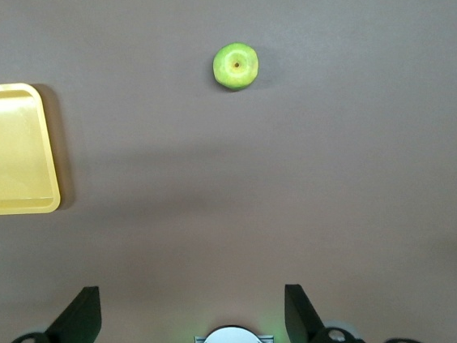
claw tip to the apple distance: 441 millimetres
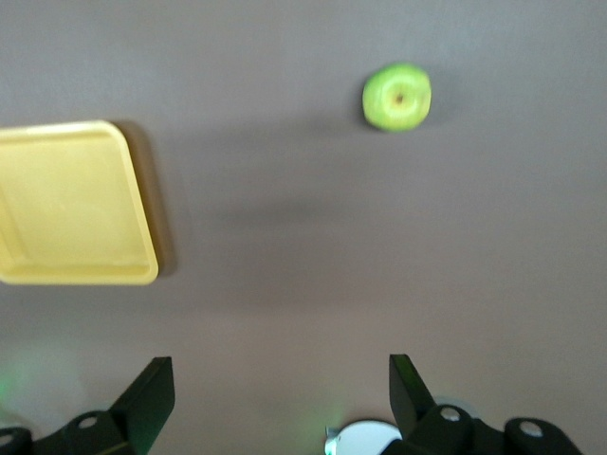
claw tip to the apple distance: 345 millimetres
